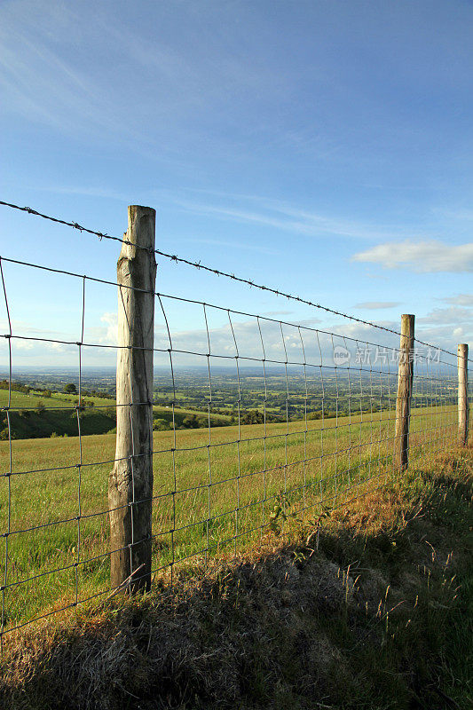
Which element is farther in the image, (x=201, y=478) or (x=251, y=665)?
(x=201, y=478)

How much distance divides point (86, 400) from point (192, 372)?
139 cm

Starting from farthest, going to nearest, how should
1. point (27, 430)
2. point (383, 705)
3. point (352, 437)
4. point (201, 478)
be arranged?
point (27, 430) → point (352, 437) → point (201, 478) → point (383, 705)

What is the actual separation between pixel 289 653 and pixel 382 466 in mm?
5030

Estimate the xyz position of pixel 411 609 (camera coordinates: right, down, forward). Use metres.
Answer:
(1.72, 2.51, 4.33)

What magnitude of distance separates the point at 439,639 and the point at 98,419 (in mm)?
25651

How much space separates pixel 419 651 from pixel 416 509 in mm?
2410

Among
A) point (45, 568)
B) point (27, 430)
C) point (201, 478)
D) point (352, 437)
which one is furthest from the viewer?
point (27, 430)

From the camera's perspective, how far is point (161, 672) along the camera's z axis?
3.10 metres

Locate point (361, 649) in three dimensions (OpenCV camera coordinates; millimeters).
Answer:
(1066, 2507, 3740)

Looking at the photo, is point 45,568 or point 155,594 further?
point 45,568

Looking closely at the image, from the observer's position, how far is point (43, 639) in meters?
2.85

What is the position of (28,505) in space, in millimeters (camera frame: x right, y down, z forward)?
(-3069, 2223, 6488)

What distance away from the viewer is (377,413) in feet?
79.5

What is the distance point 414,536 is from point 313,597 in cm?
214

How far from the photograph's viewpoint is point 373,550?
16.8 feet

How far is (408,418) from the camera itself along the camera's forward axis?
8.15 meters

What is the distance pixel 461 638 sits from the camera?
4.10m

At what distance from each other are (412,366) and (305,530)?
4.60 metres

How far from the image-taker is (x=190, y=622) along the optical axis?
3.37 meters

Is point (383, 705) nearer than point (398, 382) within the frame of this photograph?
Yes

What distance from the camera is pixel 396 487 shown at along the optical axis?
261 inches

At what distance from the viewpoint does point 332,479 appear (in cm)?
755
